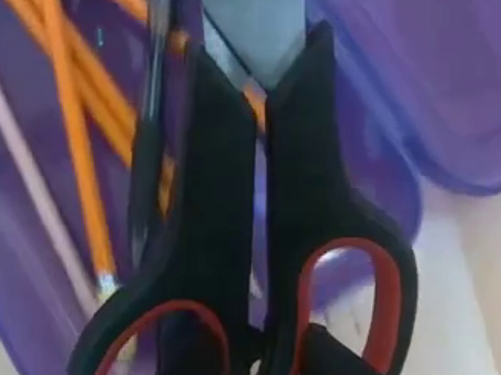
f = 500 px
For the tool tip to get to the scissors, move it 1 cm left, 2 cm up and 1 cm back.
